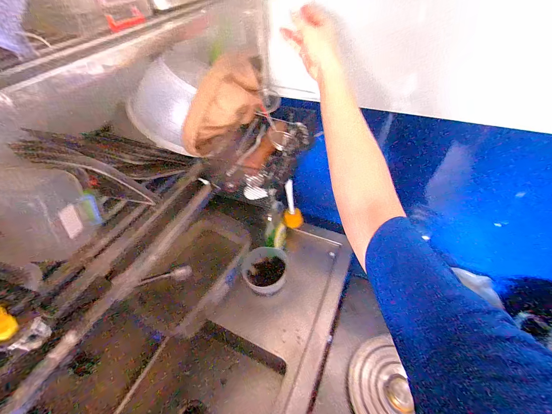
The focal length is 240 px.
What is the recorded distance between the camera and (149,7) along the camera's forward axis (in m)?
0.40

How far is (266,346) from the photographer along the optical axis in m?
0.72

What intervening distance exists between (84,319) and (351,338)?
2.931 ft

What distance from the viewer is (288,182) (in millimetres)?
811

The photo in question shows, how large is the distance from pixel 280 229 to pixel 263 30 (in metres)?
0.57

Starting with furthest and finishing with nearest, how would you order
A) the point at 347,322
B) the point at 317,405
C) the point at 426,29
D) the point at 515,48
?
1. the point at 347,322
2. the point at 317,405
3. the point at 426,29
4. the point at 515,48

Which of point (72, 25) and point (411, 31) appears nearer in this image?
point (72, 25)

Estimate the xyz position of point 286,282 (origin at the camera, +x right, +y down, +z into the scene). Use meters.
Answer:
(0.037, 0.262, 0.834)

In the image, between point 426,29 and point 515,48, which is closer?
point 515,48

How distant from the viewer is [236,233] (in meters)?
0.83

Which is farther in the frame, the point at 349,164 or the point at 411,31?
the point at 411,31

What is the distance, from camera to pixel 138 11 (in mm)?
369

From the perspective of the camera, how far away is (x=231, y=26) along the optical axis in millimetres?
512

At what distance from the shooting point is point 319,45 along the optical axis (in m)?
0.37

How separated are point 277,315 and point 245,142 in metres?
0.55

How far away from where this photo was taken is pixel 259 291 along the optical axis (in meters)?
0.81

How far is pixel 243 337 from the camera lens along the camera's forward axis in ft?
2.41

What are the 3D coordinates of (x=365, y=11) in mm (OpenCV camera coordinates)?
(189, -411, 507)

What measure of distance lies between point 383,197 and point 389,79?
1.316ft

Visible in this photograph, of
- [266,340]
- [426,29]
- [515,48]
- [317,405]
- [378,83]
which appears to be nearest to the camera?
[515,48]

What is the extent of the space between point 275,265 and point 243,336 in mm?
242

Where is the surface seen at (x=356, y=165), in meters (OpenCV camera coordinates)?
(0.114, -0.059, 0.343)

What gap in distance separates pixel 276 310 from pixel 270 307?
0.02 metres
